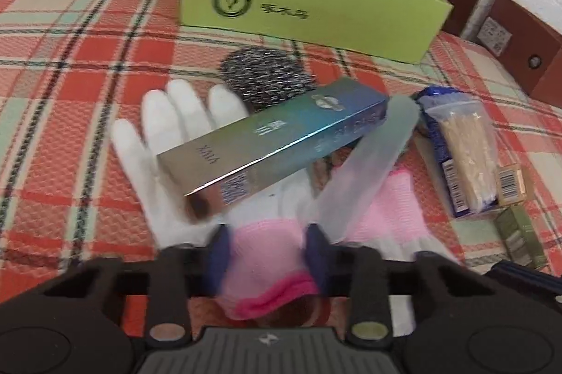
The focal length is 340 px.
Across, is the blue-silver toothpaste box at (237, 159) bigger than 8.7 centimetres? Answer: No.
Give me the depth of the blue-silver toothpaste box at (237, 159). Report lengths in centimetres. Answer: 17.3 centimetres, roughly.
